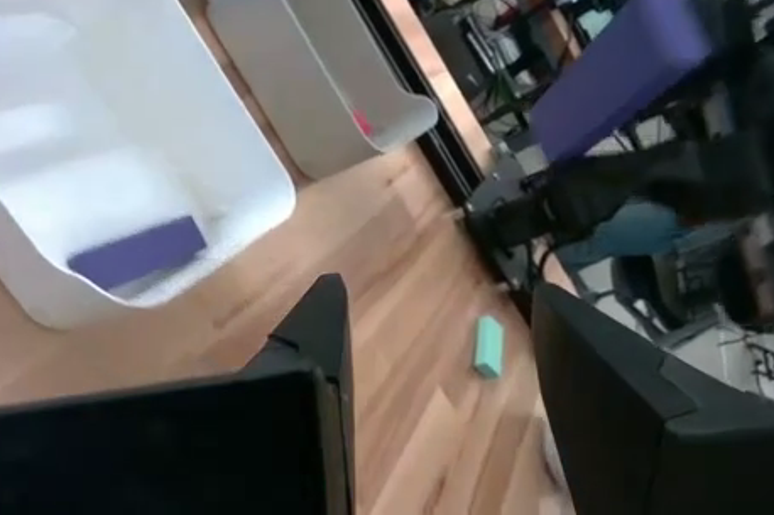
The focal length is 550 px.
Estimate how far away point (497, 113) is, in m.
2.829
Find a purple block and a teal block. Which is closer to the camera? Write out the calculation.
Purple block: at (649, 48), depth ≈ 18.4 cm
Teal block: at (489, 328), depth ≈ 60.2 cm
Depths: 18.4 < 60.2
Answer: purple block
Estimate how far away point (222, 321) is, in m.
0.363
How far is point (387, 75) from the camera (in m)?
0.539
